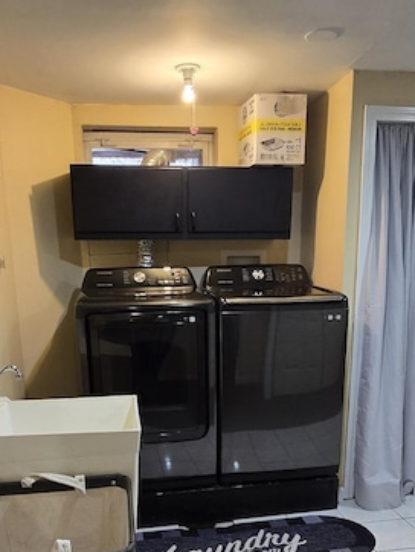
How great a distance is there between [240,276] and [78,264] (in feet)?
3.34

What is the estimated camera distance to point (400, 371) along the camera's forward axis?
287 centimetres

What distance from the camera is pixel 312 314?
2.74 meters

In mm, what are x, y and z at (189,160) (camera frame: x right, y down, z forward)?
(-113, -643, 3420)

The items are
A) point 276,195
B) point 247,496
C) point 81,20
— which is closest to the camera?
point 81,20

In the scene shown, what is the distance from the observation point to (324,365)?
2.76 metres

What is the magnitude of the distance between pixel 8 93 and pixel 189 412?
2.02 metres

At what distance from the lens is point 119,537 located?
4.65 ft

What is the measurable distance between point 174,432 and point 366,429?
1.15 m

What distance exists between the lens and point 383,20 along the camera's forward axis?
90.0 inches

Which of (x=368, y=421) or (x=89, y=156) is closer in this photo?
(x=368, y=421)

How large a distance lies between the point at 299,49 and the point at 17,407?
1998 millimetres

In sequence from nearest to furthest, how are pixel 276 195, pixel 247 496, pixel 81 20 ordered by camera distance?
pixel 81 20, pixel 247 496, pixel 276 195

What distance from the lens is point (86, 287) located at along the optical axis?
3002 millimetres

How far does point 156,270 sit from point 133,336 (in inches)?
23.1

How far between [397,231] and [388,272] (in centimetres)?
22

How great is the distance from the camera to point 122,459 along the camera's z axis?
1578 millimetres

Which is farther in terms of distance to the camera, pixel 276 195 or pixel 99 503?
pixel 276 195

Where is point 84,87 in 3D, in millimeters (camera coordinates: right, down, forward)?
(-656, -920, 2988)

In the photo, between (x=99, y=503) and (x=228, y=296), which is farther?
(x=228, y=296)

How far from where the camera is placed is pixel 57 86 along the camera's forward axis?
2.96 metres

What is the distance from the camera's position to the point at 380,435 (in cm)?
283

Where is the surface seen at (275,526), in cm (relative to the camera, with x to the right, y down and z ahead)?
(39, 142, 253)
